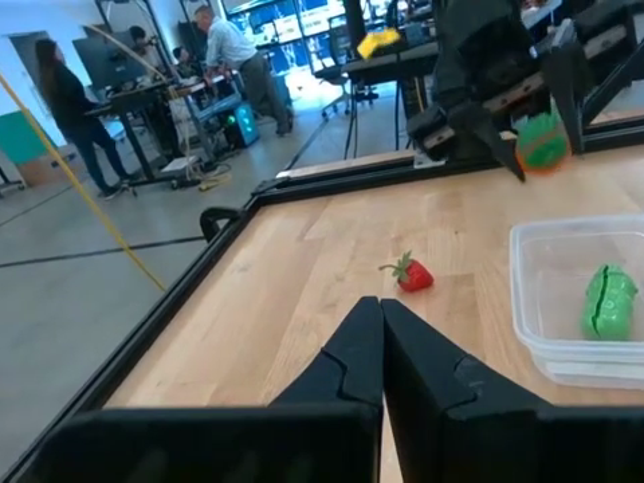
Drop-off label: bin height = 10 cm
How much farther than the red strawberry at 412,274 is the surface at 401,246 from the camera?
0.09m

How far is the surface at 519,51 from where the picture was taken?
0.33m

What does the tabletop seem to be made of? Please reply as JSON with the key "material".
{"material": "wood"}

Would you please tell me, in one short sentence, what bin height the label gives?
The label gives a bin height of 10 cm.

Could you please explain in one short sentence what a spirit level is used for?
A spirit level is used to check whether a surface is perfectly horizontal or vertical.

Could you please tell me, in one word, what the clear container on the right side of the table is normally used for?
Storage

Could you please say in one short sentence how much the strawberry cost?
I'm sorry, but the photo can't show what the strawberry cost.

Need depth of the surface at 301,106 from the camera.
5.36m

